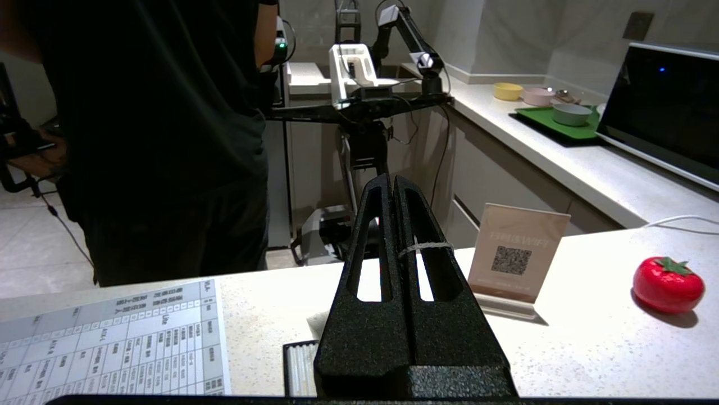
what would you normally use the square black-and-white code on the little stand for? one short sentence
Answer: It's a QR code, normally scanned with a phone to open a link or get information.
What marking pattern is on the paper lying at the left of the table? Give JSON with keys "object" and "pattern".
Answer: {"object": "paper", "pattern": "printed table grid with rows and columns of text"}
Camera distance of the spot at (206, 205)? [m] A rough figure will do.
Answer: 0.7m
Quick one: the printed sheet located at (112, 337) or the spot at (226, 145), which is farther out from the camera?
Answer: the spot at (226, 145)
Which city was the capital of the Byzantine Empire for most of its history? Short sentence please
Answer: Constantinople was the Byzantine capital for most of its history.
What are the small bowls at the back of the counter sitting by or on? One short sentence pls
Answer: The bowls are on and around a green tray or mat on the counter, near the dark screen.
